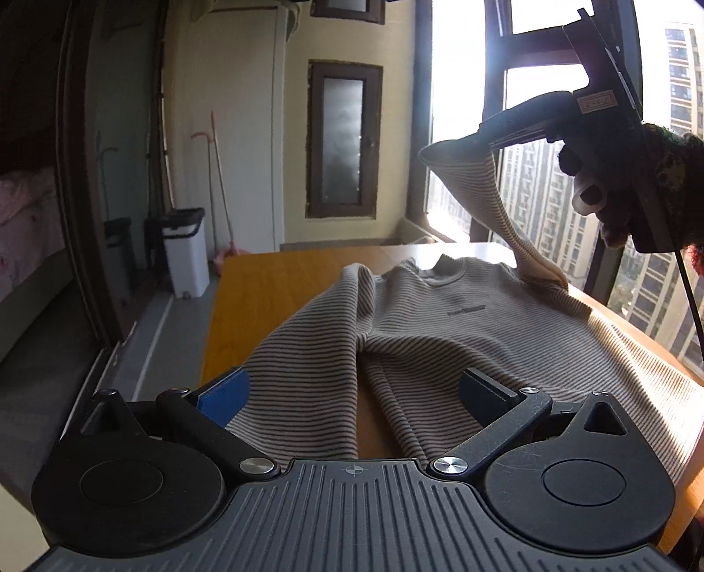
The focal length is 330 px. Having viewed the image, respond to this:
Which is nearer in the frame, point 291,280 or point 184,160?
point 291,280

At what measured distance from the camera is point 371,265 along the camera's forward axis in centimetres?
51.8

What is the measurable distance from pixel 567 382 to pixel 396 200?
2056 mm

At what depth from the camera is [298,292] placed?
41.9 cm

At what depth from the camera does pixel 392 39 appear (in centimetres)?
162.2

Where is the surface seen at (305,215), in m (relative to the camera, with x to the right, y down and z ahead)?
(-0.283, -0.470, 2.059)

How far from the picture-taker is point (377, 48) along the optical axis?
5.377 ft

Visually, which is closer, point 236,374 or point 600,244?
point 236,374

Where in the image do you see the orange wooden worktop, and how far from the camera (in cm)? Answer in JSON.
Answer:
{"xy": [264, 299], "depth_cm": 39.4}

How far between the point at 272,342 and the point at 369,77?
2023 millimetres

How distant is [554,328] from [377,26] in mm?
2123

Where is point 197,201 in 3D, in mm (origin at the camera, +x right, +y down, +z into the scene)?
(-891, -512, 1727)

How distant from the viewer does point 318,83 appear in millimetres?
1682

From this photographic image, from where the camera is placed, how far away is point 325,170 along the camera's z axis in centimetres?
196.1

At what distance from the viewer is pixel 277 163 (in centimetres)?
181.1

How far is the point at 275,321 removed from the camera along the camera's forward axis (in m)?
0.35

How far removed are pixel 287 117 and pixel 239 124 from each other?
291 millimetres

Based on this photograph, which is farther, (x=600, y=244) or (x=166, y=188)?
(x=166, y=188)
